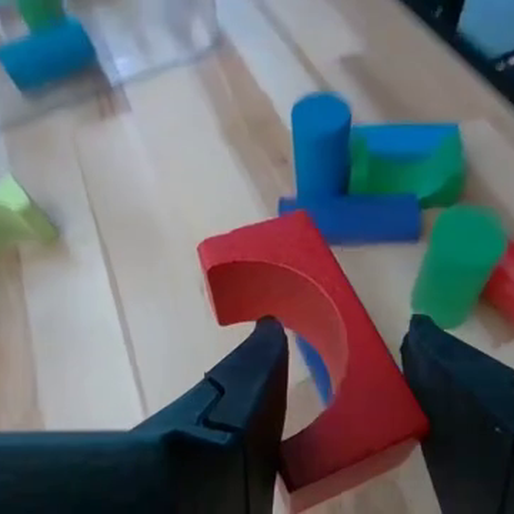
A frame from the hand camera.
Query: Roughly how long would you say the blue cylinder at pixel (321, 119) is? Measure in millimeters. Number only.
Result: 53
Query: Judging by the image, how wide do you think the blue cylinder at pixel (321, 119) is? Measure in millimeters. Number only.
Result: 28
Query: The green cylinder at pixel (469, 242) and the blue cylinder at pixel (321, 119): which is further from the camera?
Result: blue cylinder
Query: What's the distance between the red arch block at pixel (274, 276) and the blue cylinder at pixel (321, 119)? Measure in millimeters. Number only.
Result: 133
